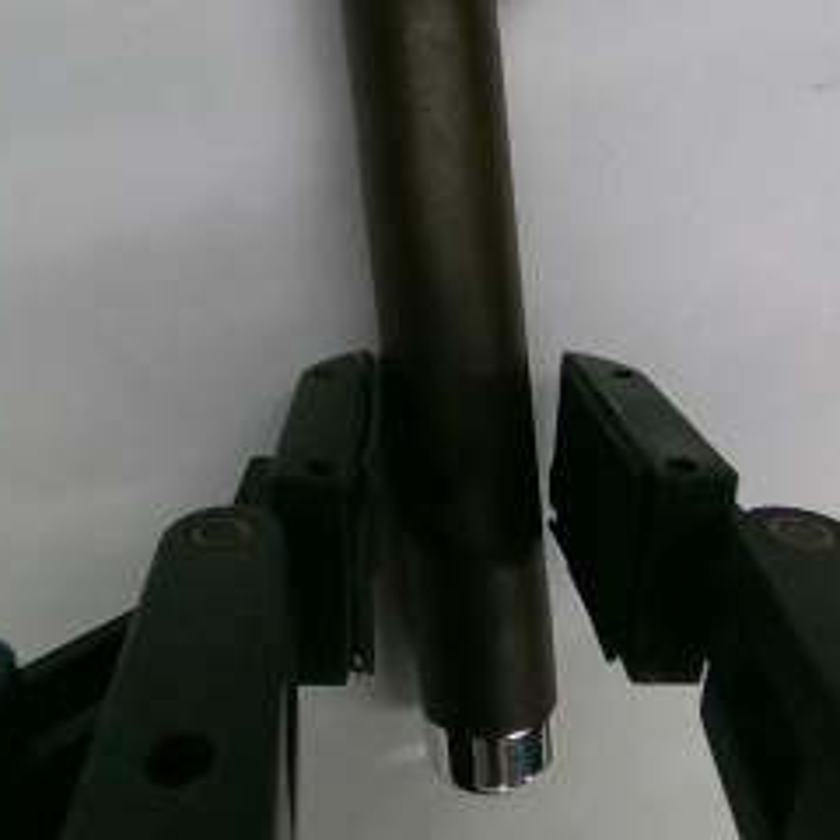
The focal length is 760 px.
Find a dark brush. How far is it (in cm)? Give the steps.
Pixel: (446, 351)
Endpoints: (387, 400), (530, 385)
Apparent span = √((530 - 387)² + (400 - 385)²) = 144 px
True span ≈ 1.7 cm
Distance = focal length · true span / apparent span = 760 · 1.7 / 144 = 9.0 cm
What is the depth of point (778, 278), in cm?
11.7
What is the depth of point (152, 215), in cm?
9.6
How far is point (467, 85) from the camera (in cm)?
8.0
